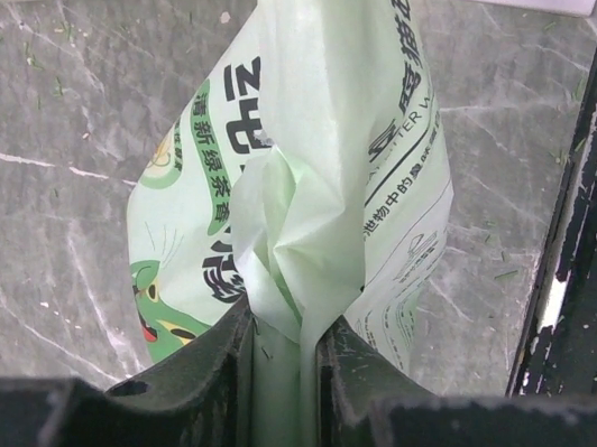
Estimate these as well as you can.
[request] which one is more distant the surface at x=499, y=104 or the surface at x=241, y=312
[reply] Of the surface at x=499, y=104 and the surface at x=241, y=312, the camera is farther from the surface at x=499, y=104.
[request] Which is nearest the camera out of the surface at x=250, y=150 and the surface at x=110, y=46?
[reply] Depth-wise, of the surface at x=250, y=150 and the surface at x=110, y=46, the nearer is the surface at x=250, y=150.
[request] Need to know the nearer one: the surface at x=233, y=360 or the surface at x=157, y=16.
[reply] Of the two, the surface at x=233, y=360 and the surface at x=157, y=16, the one nearest the camera is the surface at x=233, y=360.
